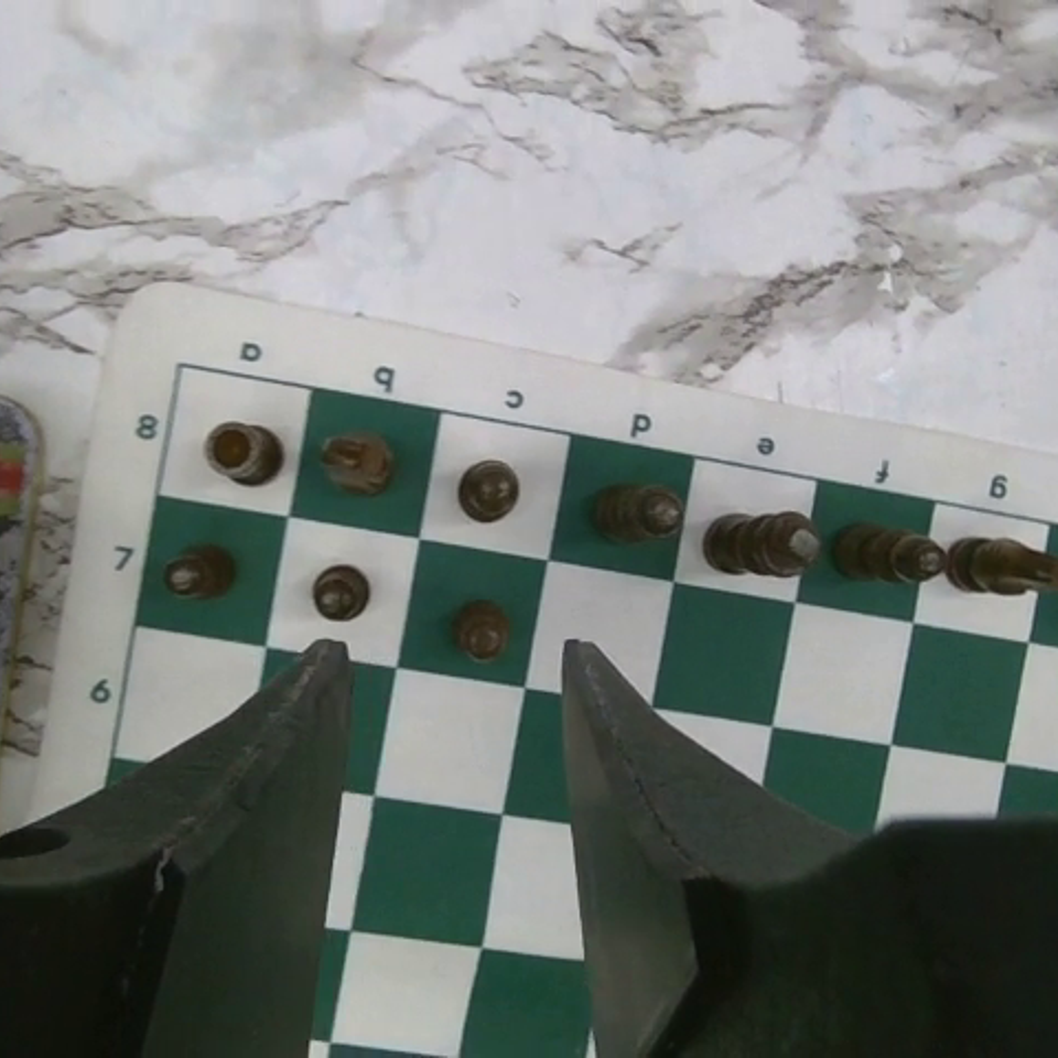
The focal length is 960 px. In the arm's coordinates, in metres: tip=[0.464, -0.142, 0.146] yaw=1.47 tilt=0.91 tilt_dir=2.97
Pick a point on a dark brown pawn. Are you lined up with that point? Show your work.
Dark brown pawn: pixel (488, 483)
Spot straight below the gripper: (433, 623)
Offset right in the picture ≈ 0.012 m
Offset up in the picture ≈ 0.035 m
Picture right, in the arm's axes = (cos(yaw), sin(yaw)) = (cos(1.47), sin(1.47)) = (0.101, 0.995)
Picture up, in the arm's axes = (-sin(yaw), cos(yaw)) = (-0.995, 0.101)
Move = offset right * picture right + offset up * picture up = 0.012 * (0.101, 0.995) + 0.035 * (-0.995, 0.101) = (-0.034, 0.015) m
New position = tip + move = (0.464, -0.142) + (-0.034, 0.015) = (0.430, -0.127) m
Distance to move = sqrt((-0.034)^2 + 0.015^2) = 0.037 m
Lined up (within 0.02 m)? 0.037 >= 0.02, so no
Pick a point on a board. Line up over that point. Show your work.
Board: pixel (902, 699)
Spot straight below the gripper: (433, 623)
Offset right in the picture ≈ 0.139 m
Offset up in the picture ≈ -0.024 m
Picture right, in the arm's axes = (cos(yaw), sin(yaw)) = (cos(1.47), sin(1.47)) = (0.101, 0.995)
Picture up, in the arm's axes = (-sin(yaw), cos(yaw)) = (-0.995, 0.101)
Move = offset right * picture right + offset up * picture up = 0.139 * (0.101, 0.995) + (-0.024) * (-0.995, 0.101) = (0.038, 0.136) m
New position = tip + move = (0.464, -0.142) + (0.038, 0.136) = (0.502, -0.006) m
Distance to move = sqrt(0.038^2 + 0.136^2) = 0.141 m
Lined up before the move (within 0.02 m)? 0.141 >= 0.02, so no
